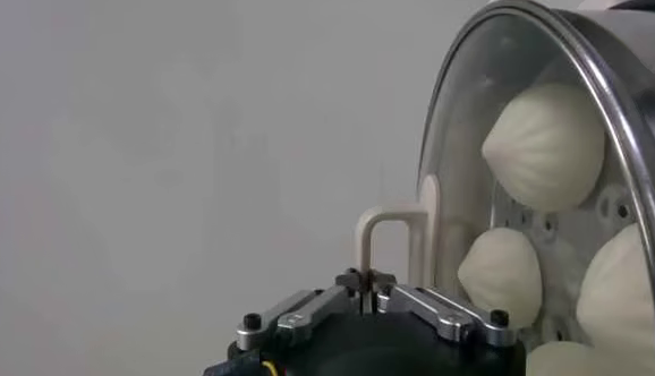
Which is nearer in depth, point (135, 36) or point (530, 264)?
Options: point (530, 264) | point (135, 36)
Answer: point (530, 264)
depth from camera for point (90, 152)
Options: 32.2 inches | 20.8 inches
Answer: 20.8 inches
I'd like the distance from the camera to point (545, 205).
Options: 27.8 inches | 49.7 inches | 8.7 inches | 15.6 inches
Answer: 8.7 inches
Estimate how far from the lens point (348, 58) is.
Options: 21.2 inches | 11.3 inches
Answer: 21.2 inches
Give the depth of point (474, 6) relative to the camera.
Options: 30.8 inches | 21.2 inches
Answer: 21.2 inches
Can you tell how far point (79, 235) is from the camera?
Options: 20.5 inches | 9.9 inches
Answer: 20.5 inches
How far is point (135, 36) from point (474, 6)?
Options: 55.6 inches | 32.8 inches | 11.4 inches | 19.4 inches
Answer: 19.4 inches
